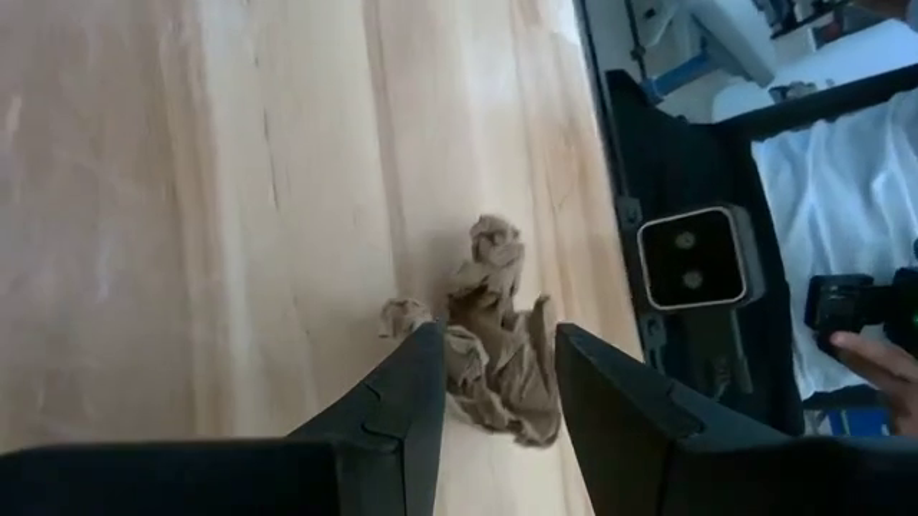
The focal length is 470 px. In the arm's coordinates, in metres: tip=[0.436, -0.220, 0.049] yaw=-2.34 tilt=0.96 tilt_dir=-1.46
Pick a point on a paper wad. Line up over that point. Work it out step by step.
Paper wad: pixel (492, 376)
Spot straight below the gripper: (406, 360)
Gap right in the picture: about 0.015 m
Gap up in the picture: about -0.005 m
Picture right, in the arm's axes = (cos(yaw), sin(yaw)) = (cos(-2.34), sin(-2.34)) = (-0.696, -0.718)
Picture up, in the arm's axes = (-sin(yaw), cos(yaw)) = (0.718, -0.696)
Move = gap right * picture right + gap up * picture up = 0.015 * (-0.696, -0.718) + (-0.005) * (0.718, -0.696) = (-0.014, -0.007) m
New position = tip + move = (0.436, -0.220) + (-0.014, -0.007) = (0.422, -0.227) m
Length of the move = sqrt((-0.014)^2 + (-0.007)^2) = 0.016 m
Lined up before moving (within 0.02 m)? 0.016 < 0.02, so yes
